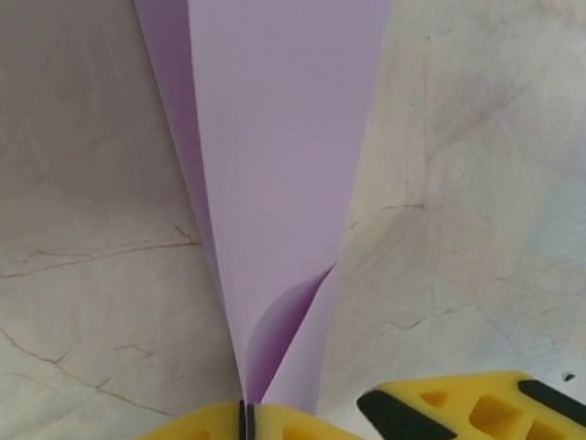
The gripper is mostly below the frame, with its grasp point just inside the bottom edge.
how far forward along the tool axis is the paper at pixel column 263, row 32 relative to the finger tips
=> 6.8 centimetres from the fingertips.
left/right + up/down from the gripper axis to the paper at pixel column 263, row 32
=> Move the gripper 0.4 centimetres to the right and 5.0 centimetres up.
